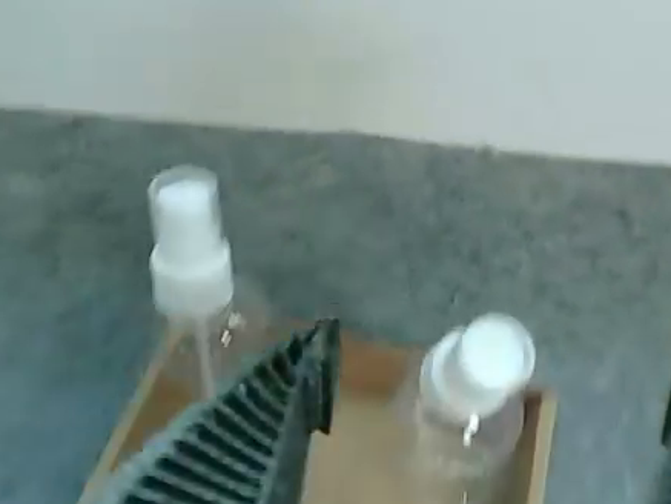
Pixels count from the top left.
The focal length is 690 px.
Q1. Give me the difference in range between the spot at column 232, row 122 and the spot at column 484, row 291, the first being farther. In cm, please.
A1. ~7.2 cm

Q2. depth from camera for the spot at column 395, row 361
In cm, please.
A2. ~27.5 cm

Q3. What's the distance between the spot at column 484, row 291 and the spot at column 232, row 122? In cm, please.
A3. ~17.5 cm

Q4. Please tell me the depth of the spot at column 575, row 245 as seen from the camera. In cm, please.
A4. ~33.5 cm

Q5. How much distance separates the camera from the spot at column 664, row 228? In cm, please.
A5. ~33.5 cm

